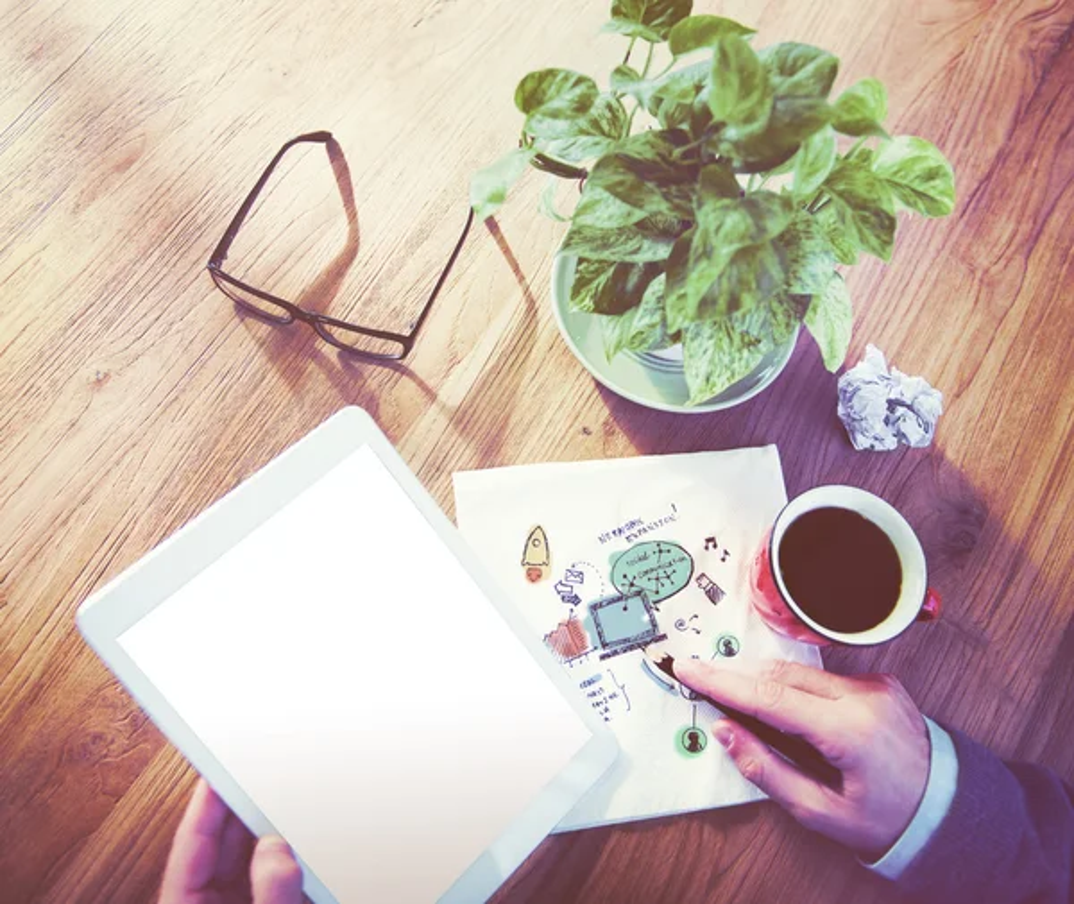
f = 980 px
### Regardless of distance from the camera, is the shirt cuff at (926, 806) or the hand-drawn sketch at (638, 602) bigger?
The hand-drawn sketch.

### Before I do anything, I need to know how wide the red coffee mug at (799, 620) is. I need it in centimetres.
Roughly 8.5 centimeters.

### Give me the width of the crumpled paper ball at (886, 405), please. I need it in centimetres.
Roughly 6.4 centimeters.

